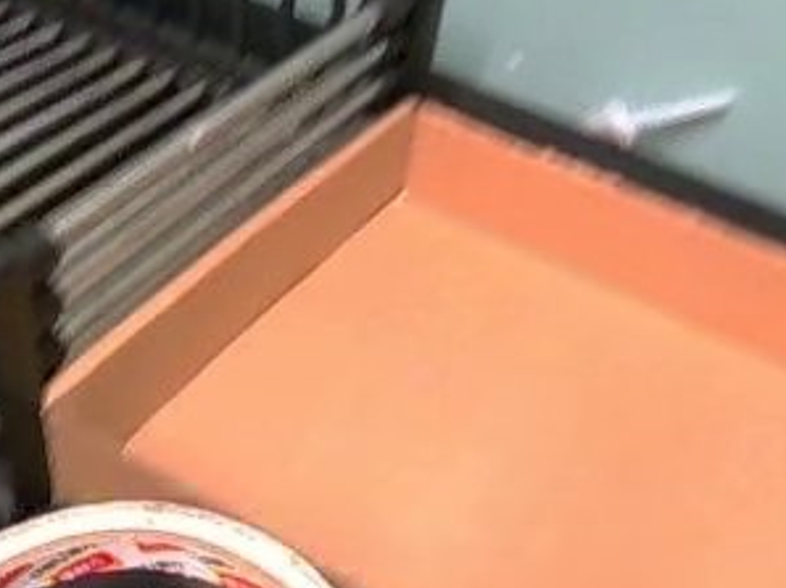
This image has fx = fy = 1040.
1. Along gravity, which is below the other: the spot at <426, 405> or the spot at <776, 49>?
It's the spot at <426, 405>.
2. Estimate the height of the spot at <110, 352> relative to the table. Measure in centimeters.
Its height is 3.8 cm.
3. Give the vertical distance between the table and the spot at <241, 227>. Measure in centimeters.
Its height is 4.0 cm.
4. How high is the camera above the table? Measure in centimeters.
It's 23.3 cm up.
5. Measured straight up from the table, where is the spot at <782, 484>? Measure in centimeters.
Its height is 0.0 cm.
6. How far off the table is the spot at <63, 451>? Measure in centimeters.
It's 2.4 cm up.
